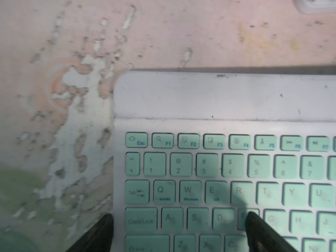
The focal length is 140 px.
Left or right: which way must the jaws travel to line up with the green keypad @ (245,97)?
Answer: Right.
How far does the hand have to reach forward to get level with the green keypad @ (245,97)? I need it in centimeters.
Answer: 2.8 cm.
